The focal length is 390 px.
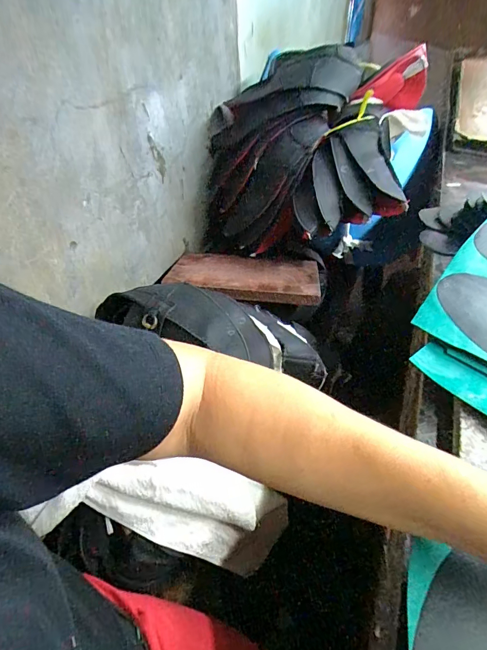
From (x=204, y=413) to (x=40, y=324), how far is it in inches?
4.93

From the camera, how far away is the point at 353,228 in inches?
32.77

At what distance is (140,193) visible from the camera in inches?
25.98

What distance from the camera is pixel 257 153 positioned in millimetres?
715

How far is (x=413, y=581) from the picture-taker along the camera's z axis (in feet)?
0.785

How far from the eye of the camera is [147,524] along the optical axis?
42.7 centimetres

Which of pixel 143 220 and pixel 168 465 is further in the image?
pixel 143 220

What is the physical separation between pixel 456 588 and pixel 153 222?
668mm

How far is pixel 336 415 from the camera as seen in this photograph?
0.838 feet

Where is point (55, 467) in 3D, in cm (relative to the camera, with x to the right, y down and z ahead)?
(-10.0, 7.5, 20.5)

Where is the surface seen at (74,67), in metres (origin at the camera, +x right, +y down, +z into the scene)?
(-0.215, -0.327, 0.492)

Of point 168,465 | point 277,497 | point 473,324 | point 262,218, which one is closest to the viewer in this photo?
point 473,324

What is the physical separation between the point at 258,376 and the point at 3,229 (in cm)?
38.9

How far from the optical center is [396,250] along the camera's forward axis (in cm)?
88.6

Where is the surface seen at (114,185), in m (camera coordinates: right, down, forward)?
(-0.202, -0.219, 0.608)

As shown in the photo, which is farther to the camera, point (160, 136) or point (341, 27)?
point (341, 27)

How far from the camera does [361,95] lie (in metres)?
0.723

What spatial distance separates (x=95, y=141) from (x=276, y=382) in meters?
0.488

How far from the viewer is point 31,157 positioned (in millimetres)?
474

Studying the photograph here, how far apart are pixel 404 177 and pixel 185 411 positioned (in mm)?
798

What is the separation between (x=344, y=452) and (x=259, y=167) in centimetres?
62.3

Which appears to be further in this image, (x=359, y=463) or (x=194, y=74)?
(x=194, y=74)

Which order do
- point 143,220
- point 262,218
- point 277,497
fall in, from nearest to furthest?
point 277,497 → point 143,220 → point 262,218
